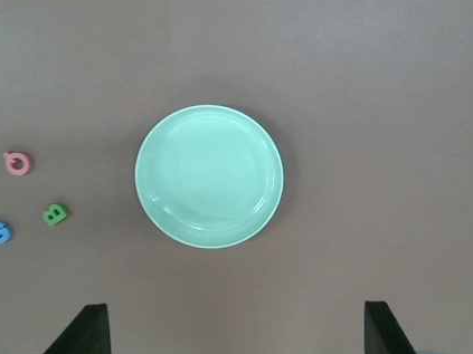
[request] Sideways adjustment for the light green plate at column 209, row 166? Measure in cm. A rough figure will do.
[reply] 6 centimetres to the left
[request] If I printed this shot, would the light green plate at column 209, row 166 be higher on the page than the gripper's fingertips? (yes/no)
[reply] yes
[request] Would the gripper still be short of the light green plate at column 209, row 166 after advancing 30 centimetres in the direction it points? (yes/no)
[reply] yes
